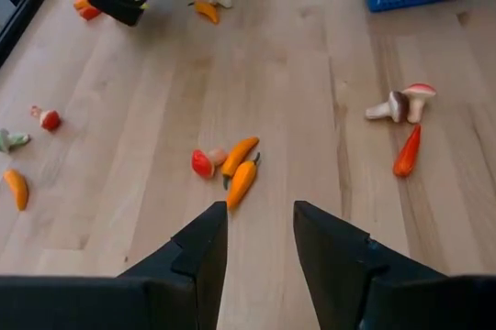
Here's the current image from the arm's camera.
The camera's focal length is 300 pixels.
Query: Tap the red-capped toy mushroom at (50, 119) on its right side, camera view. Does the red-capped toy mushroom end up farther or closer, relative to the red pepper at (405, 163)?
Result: farther
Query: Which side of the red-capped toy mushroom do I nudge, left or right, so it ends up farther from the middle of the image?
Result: right
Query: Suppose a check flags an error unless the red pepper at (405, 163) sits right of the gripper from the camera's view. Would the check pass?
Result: yes
